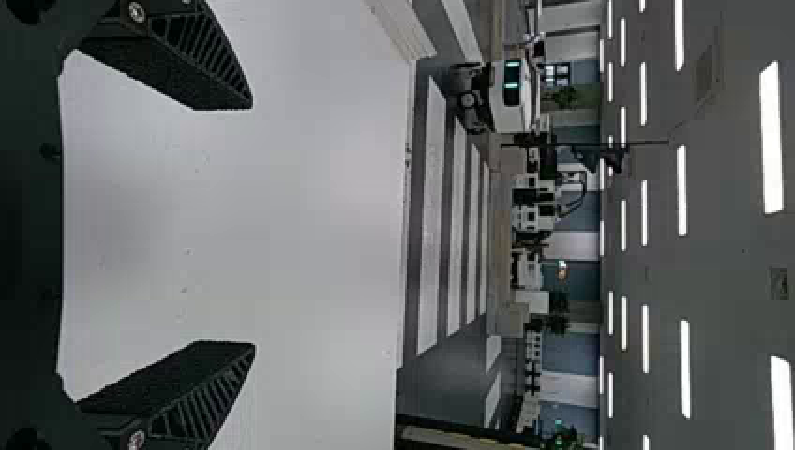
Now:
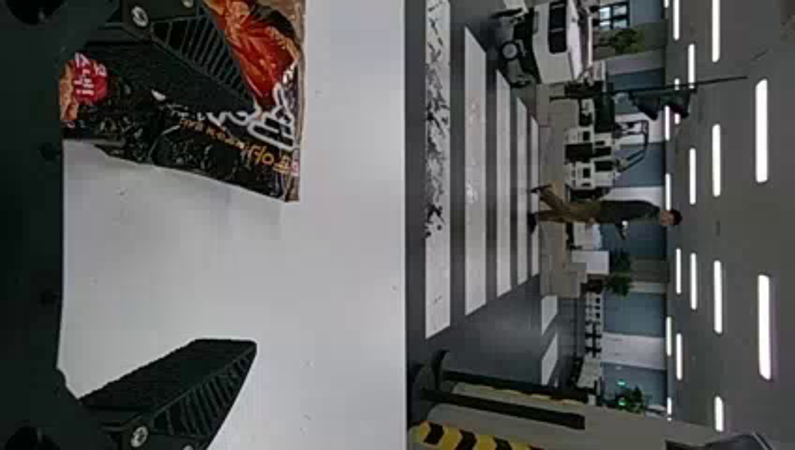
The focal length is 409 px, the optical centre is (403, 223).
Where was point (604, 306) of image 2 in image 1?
[543, 345]
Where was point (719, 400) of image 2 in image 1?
[646, 438]
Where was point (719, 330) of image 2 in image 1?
[646, 371]
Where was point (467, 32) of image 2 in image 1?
[431, 81]
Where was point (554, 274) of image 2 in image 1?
[499, 314]
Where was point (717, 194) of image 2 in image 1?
[645, 243]
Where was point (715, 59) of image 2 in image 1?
[643, 123]
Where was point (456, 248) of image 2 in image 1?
[411, 289]
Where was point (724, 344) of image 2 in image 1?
[650, 383]
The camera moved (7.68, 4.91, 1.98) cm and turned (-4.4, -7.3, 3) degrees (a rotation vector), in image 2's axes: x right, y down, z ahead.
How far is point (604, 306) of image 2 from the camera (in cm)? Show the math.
In image 1: (543, 345)
Lens distortion: small
Corrected for the turn = (543, 345) rotated by (4.4, 7.3, -3) degrees = (606, 308)
Parallax in x = 606 - 604 = 2 px, too small to triangulate
Depth by eye ~ 1325.5 cm
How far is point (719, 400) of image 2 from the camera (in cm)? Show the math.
In image 1: (646, 438)
Lens distortion: small
Corrected for the turn = (646, 438) rotated by (4.4, 7.3, -3) degrees = (723, 402)
Parallax in x = 723 - 719 = 4 px, too small to triangulate
Depth by eye ~ 681.1 cm
